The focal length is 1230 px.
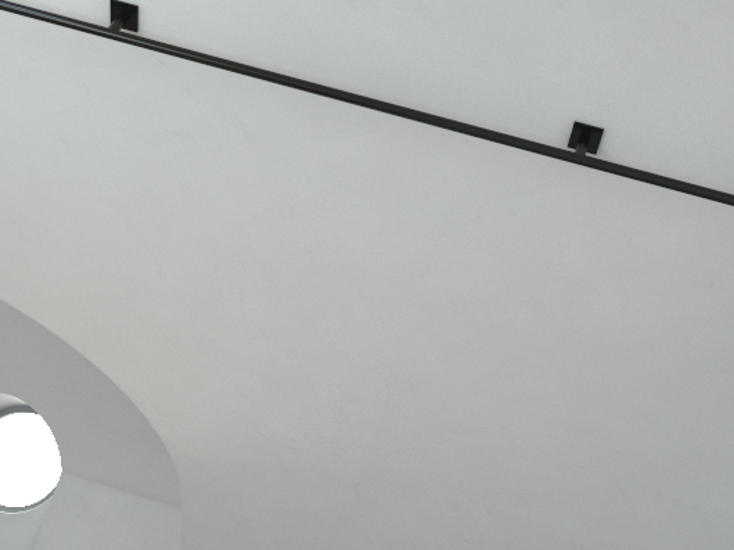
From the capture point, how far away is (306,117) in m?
5.01

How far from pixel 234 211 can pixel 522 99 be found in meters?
1.43

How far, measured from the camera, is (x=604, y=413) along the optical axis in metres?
5.54

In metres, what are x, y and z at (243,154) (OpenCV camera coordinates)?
(-0.52, -0.51, 5.22)

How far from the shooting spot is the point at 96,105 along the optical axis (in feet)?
17.3

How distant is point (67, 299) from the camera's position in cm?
605

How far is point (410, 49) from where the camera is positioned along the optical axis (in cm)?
469

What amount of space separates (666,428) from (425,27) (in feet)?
7.09

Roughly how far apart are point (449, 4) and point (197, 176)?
56.6 inches

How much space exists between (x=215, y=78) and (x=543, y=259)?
1542mm

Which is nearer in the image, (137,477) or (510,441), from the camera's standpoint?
(510,441)

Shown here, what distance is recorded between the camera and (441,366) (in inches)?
222

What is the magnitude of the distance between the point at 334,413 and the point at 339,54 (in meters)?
1.97

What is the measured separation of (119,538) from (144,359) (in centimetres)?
309

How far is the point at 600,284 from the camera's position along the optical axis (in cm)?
511

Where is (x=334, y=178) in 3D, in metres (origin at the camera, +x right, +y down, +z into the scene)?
(-0.14, -0.41, 5.16)

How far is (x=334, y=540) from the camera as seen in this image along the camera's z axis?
663 cm

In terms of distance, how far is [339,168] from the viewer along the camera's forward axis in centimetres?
512

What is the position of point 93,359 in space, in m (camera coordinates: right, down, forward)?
(-1.39, 0.43, 6.26)

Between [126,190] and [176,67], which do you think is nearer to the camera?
[176,67]

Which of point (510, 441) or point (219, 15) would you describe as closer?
point (219, 15)

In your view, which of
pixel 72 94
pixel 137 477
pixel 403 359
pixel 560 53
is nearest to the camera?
pixel 560 53

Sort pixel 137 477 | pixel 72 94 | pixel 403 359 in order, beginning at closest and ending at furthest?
pixel 72 94
pixel 403 359
pixel 137 477
